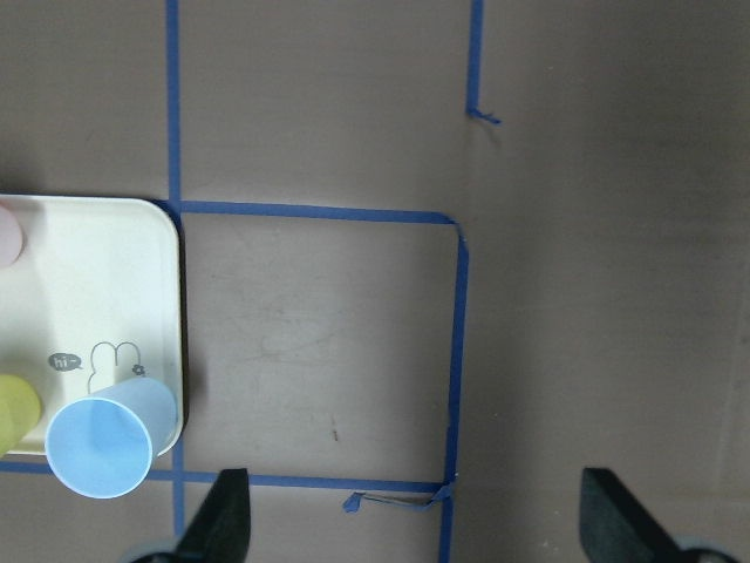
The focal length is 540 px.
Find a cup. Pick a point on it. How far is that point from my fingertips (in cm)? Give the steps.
Where the fingertips would meet: pixel (420, 478), depth ≈ 16.0 cm
Cup: pixel (106, 440), depth ≈ 44.5 cm
Ahead = object depth − fingertip depth = 44.5 − 16.0 = 28.5 cm
Right of the fingertips ≈ -23.5 cm
Down from the fingertips ≈ 7.1 cm
Straight-line distance = √(ahead² + right² + down²) = √(28.5² + (-23.5)² + 7.1²) = 37.6 cm
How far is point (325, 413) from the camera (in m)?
0.475
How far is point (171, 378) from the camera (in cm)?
46.9
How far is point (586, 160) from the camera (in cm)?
44.4
